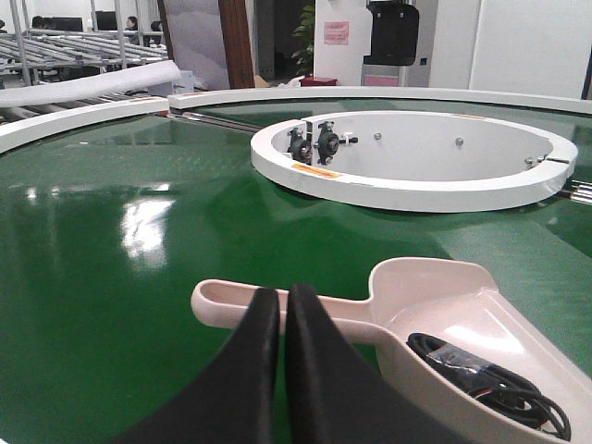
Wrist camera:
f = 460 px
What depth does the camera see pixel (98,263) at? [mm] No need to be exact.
503
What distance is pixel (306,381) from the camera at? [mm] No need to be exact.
81
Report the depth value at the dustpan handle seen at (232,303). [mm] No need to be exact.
287
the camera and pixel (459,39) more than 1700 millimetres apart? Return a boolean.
True
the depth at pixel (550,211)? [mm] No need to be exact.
643
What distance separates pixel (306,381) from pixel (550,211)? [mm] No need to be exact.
672
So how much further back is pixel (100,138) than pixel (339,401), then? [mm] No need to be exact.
985
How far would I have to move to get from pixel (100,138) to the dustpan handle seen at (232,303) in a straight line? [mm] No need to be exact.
884
